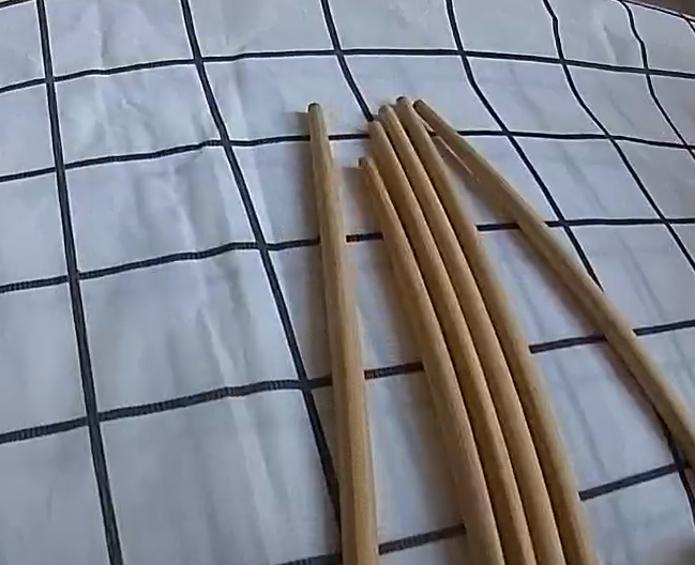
### How far from the camera would you say point (x=102, y=1) is?
(A) 19.9 centimetres (B) 86.8 centimetres (C) 9.5 centimetres (D) 41.6 centimetres
(A) 19.9 centimetres

### What's the depth to point (x=167, y=254)?
(A) 15.7 centimetres (B) 50.3 centimetres (C) 28.1 centimetres (D) 90.1 centimetres
(A) 15.7 centimetres

### Please report the distance between the lens and point (x=250, y=311).
(A) 8.9 centimetres (B) 5.3 centimetres (C) 25.5 centimetres (D) 15.1 centimetres
(D) 15.1 centimetres

### distance camera point (x=169, y=135)
(A) 44.0 centimetres (B) 28.3 centimetres (C) 18.2 centimetres
(C) 18.2 centimetres

### Measure the straight-line distance from point (x=28, y=528) to point (x=167, y=254).
(A) 1.6 centimetres (B) 3.5 centimetres (C) 0.8 centimetres (D) 7.4 centimetres
(D) 7.4 centimetres

### What's the z-distance of point (x=28, y=528) from the camera?
(A) 16.0 centimetres (B) 11.1 centimetres
(B) 11.1 centimetres

### How far off is point (x=77, y=248) from whoever took this picture?
(A) 59.1 centimetres (B) 15.3 centimetres (C) 7.8 centimetres (D) 30.1 centimetres
(B) 15.3 centimetres

### Please give distance of point (x=102, y=1) from point (x=77, y=248).
(A) 5.9 centimetres (B) 10.2 centimetres (C) 17.4 centimetres
(B) 10.2 centimetres

